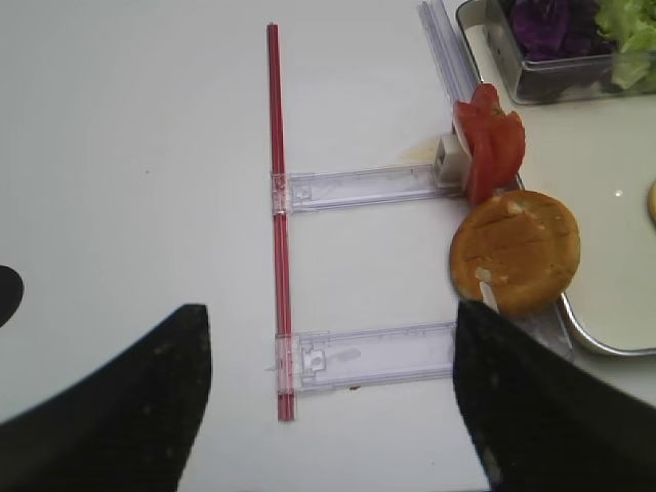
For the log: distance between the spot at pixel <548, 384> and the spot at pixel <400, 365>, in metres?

0.263 metres

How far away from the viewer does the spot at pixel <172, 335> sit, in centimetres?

9.8 centimetres

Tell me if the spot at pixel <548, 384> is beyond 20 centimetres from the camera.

no

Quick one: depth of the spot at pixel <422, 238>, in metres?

0.384 metres

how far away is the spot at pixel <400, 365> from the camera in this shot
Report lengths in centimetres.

33.2 centimetres

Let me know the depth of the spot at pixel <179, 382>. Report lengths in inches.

3.9 inches

